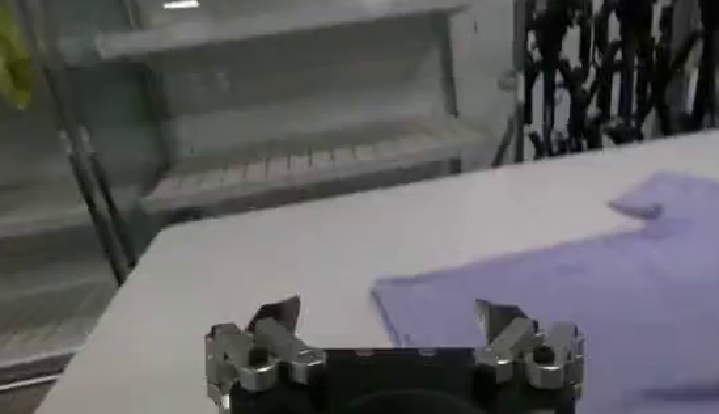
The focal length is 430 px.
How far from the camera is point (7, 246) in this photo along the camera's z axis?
1.378 meters

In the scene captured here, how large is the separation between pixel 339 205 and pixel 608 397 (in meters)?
0.457

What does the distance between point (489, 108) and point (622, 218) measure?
99.3cm

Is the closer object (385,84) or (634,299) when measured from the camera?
(634,299)

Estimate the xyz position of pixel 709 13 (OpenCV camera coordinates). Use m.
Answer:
(1.041, -0.575, 1.268)

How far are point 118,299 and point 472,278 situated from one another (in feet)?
1.344

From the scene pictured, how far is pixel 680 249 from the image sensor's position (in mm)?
455

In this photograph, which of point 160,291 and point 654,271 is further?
point 160,291

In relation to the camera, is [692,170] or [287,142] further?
[287,142]

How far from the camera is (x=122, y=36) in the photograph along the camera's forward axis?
0.940m

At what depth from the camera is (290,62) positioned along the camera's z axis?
133.3 cm

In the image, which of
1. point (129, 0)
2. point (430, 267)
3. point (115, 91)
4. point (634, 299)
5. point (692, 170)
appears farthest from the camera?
point (129, 0)

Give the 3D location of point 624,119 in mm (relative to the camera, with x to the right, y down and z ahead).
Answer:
(807, -266, 1303)

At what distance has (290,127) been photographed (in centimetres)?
140.2

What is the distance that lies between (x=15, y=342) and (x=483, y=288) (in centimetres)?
135.2

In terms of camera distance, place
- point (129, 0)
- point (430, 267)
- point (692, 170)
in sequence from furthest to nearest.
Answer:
point (129, 0) → point (692, 170) → point (430, 267)

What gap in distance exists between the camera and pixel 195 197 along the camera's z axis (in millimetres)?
1060

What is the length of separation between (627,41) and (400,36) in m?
0.673

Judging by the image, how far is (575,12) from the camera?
108.3cm

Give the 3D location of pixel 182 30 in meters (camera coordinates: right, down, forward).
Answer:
(-0.388, -0.387, 0.942)

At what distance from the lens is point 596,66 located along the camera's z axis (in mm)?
1217

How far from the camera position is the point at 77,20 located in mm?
925

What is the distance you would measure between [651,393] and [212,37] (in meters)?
0.985
